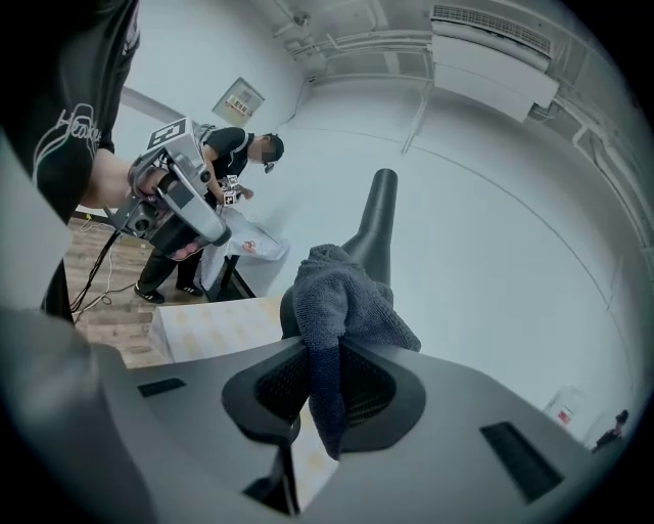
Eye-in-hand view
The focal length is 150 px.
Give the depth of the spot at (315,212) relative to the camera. Close to 1393 millimetres.
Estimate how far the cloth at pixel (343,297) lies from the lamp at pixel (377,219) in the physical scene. Just about 123 millimetres.
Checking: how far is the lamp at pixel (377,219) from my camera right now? 182 millimetres, roughly.
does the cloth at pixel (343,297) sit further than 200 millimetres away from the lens no
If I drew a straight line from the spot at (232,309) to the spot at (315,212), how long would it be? I get 1138 millimetres.
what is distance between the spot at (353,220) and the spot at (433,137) Somewhere around 1062 millimetres.
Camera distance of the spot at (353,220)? Approximately 1220 millimetres.
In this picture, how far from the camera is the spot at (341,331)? I'd say 93 millimetres.
